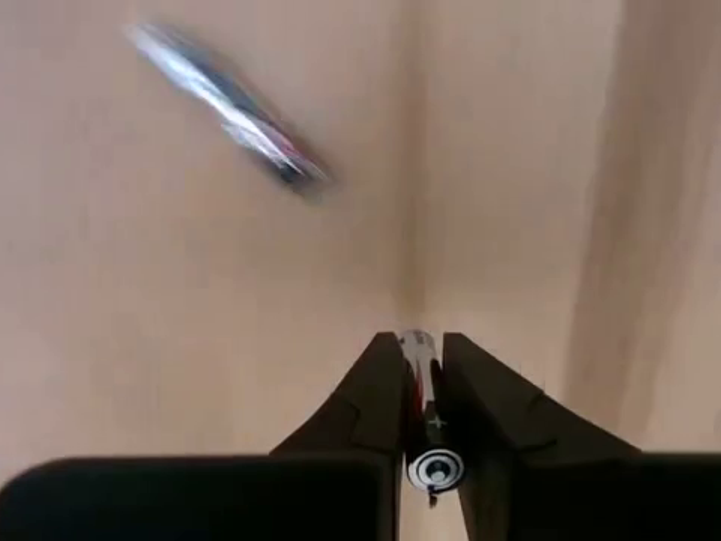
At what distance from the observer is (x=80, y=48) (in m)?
0.109

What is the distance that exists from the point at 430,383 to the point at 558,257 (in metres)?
0.048

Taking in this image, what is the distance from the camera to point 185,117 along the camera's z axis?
11.3 cm

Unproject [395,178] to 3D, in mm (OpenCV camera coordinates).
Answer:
(9, -22, 116)

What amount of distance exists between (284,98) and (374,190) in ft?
0.095

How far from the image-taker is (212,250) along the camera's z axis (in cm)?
12.3

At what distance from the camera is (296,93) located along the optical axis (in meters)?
0.111

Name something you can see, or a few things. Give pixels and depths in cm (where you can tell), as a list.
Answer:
- blurred loose battery [230,108]: 11.1 cm
- slim battery [415,361]

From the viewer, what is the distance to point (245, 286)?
0.126m

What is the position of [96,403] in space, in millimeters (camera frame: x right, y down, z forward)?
(-74, 37, 138)

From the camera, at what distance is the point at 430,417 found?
0.092m

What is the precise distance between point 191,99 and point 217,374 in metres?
0.071

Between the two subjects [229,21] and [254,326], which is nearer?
[229,21]

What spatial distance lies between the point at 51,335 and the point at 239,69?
0.086 metres

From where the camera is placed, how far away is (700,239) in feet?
0.388

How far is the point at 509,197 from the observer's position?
11.7cm
